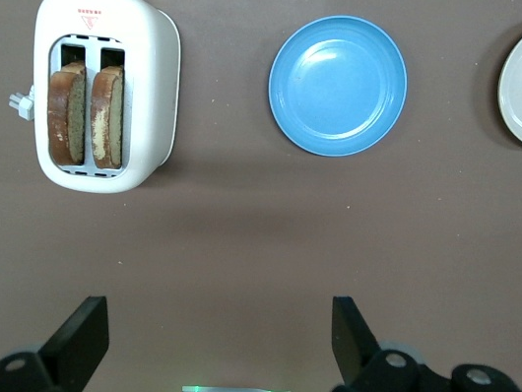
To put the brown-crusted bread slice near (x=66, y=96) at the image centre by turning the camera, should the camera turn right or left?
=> left
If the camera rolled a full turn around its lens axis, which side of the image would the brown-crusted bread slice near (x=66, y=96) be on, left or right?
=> left
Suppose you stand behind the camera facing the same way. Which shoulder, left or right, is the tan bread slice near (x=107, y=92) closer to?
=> left
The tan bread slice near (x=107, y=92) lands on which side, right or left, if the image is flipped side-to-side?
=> right
